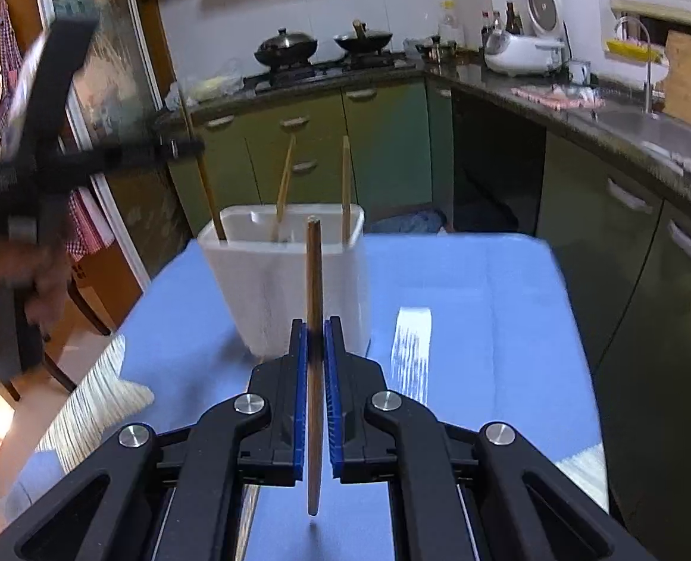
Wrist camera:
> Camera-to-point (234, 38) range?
165.5 cm.
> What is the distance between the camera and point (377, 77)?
145.0 cm.
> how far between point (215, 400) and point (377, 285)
24.6 cm.
